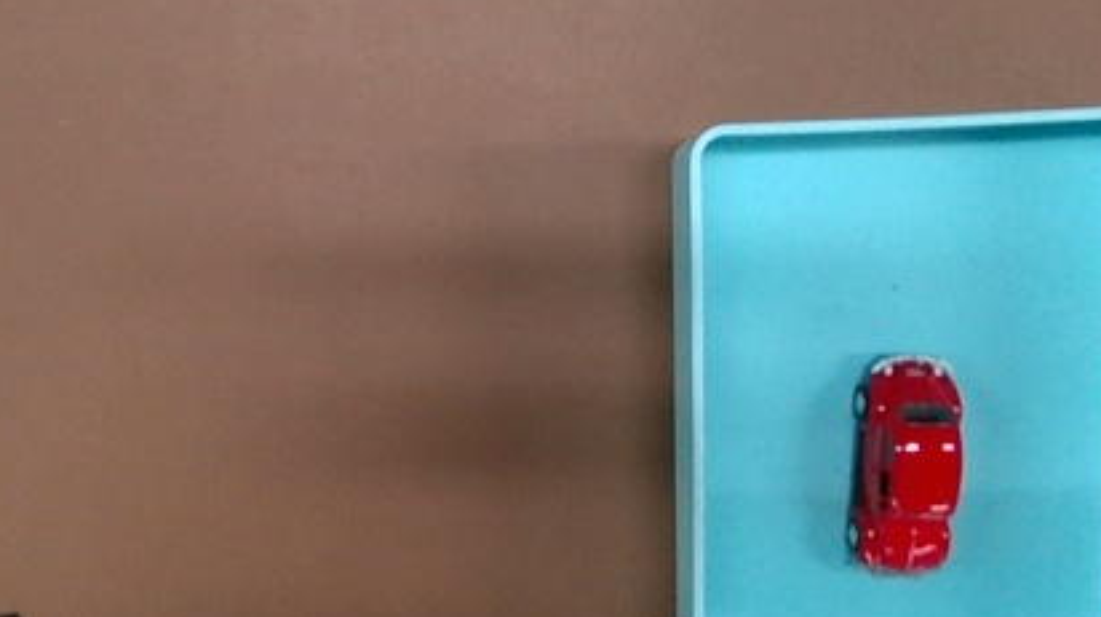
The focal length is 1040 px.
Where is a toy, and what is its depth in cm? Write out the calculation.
Pixel: (912, 466)
Edge pixels: (903, 573), (913, 360)
Apparent size = √((913 - 903)² + (573 - 360)²) = 213 px
True size ≈ 10.7 cm
Distance = focal length · true size / apparent size = 1040 · 10.7 / 213 = 52.2 cm
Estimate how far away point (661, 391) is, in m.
0.538
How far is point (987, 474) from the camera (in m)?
0.530
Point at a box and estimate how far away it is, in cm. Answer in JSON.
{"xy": [690, 401], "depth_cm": 44.7}
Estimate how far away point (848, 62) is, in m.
0.503
